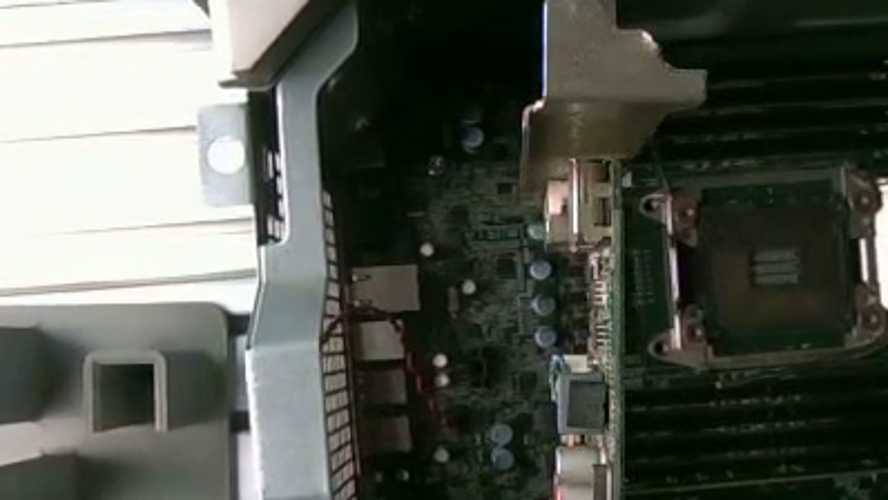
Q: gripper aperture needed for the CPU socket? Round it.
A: 8 cm
